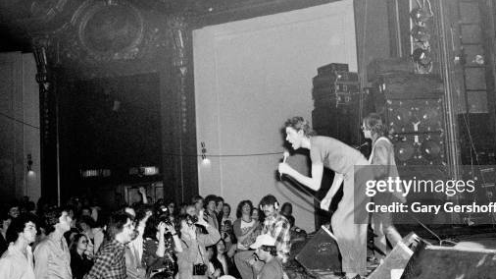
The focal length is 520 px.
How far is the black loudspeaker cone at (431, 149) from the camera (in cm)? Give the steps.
Edges: (431, 138), (431, 160)
Real span: about 26.1 cm
Apparent span = 160 - 138 = 22 px
Depth = focal length * real span / apparent span = 520 * 26.1 / 22 = 616.9 cm
